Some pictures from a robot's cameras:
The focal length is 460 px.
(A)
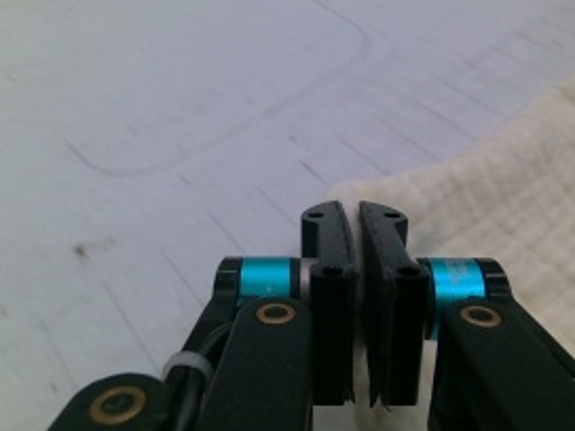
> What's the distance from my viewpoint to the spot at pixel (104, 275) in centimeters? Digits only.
14.1
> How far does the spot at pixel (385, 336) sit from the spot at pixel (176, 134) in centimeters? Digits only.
12.9
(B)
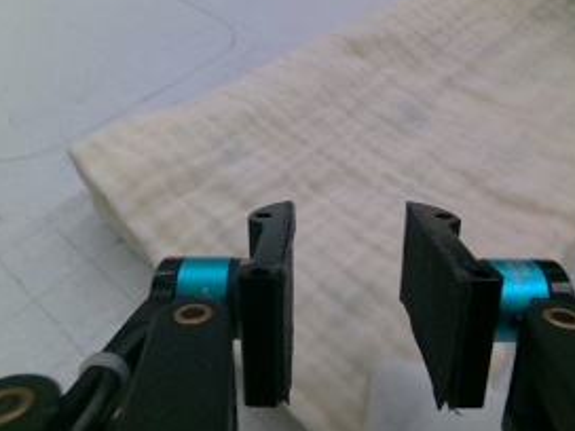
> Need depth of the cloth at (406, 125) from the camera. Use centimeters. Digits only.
20.6
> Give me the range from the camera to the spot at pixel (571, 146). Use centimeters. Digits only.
20.3
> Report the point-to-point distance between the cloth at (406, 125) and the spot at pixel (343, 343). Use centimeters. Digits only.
11.3
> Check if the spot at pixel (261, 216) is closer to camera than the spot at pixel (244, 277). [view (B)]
No
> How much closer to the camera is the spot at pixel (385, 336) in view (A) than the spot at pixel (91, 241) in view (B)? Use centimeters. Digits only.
7.5
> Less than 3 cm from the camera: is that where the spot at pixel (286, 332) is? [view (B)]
No
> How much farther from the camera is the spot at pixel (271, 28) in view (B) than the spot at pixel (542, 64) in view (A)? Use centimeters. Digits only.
4.9
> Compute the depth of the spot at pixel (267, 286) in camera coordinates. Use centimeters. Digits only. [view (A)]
8.4
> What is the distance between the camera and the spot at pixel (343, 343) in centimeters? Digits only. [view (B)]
13.5
